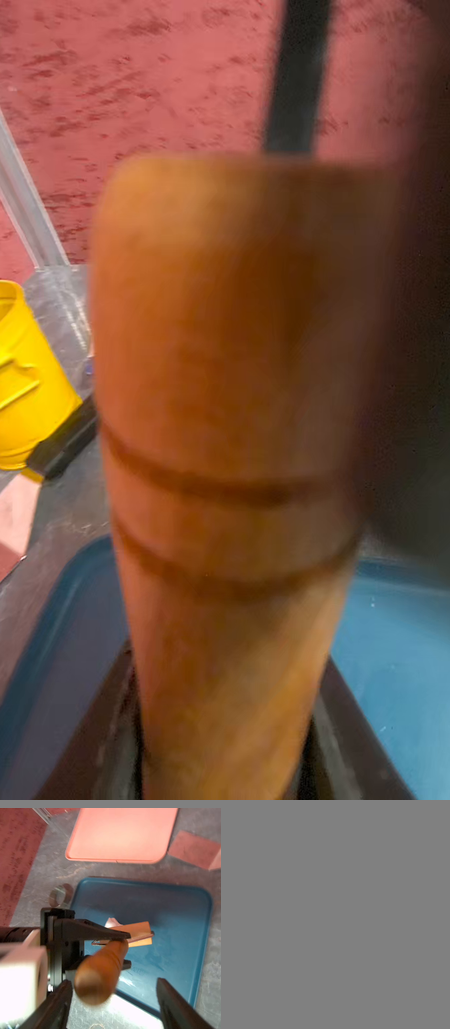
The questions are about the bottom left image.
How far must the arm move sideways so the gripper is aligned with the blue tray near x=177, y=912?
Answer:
It comes to 14.4 cm right.
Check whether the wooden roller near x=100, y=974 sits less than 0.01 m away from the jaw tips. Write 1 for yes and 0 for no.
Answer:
0
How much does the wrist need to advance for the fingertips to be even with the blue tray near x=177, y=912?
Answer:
19.4 cm from the fingertips.
